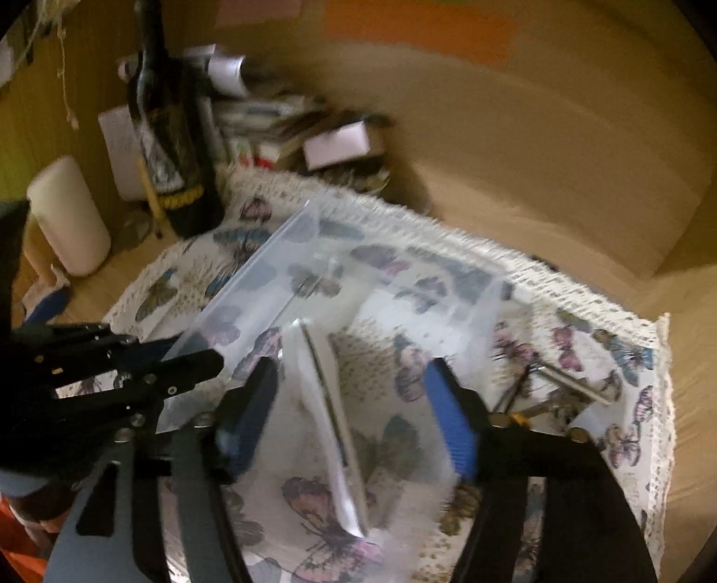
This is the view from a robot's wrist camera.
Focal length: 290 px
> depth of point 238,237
280 millimetres
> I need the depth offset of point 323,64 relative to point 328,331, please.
37 millimetres
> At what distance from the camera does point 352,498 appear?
129 millimetres
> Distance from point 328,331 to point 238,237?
144 millimetres
